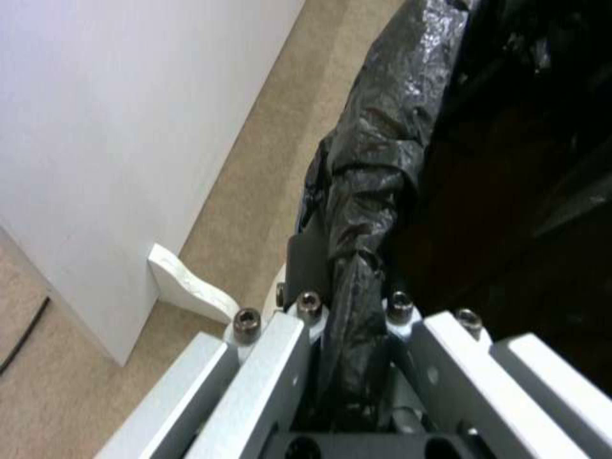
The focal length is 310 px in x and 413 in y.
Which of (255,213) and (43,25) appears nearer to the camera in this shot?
(43,25)

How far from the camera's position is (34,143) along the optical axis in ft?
0.83

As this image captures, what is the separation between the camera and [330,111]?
0.84 meters

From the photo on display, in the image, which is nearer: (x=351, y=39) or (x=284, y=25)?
(x=284, y=25)

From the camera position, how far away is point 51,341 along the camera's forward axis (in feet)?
1.62

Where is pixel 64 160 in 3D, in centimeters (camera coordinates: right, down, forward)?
(-22.2, -4.7, 28.4)

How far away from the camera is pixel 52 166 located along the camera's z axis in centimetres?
27.4

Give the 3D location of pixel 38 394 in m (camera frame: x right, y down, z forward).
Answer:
(-0.398, 0.185, 0.460)

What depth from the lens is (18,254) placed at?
274mm

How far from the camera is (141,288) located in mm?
466

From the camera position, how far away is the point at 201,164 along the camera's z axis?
0.57 meters

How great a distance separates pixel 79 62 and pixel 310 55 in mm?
760

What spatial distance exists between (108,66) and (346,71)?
74.1cm

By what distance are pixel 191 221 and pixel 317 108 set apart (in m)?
0.43

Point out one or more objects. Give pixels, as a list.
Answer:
- black bag (364,210)

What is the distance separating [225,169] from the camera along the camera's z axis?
27.46 inches

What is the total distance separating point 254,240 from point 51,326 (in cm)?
35.1

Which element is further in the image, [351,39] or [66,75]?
[351,39]
